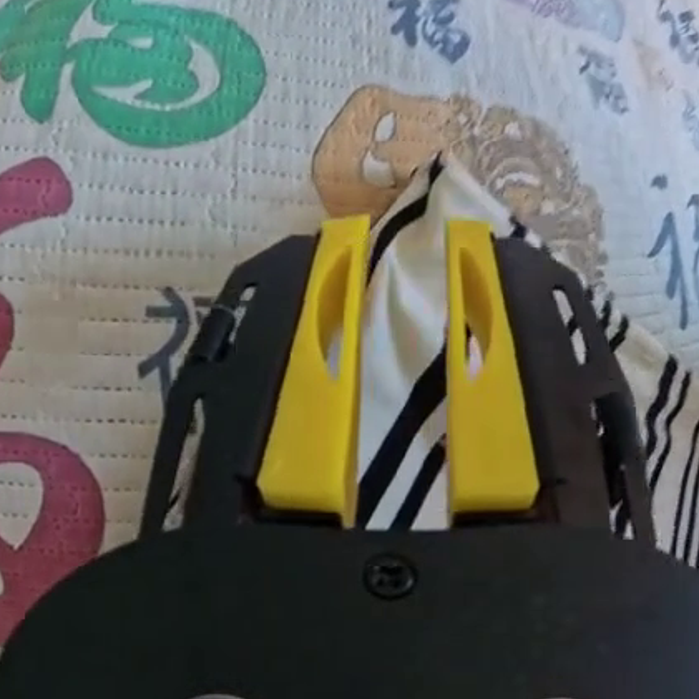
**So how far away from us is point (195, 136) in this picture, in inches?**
7.9 in

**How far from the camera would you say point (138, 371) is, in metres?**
0.194 m

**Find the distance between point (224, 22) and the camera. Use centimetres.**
20.4 cm

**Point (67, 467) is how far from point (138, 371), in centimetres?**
5.4 cm

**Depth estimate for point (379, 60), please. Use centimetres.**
23.5 cm

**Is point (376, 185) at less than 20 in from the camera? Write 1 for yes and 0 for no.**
1

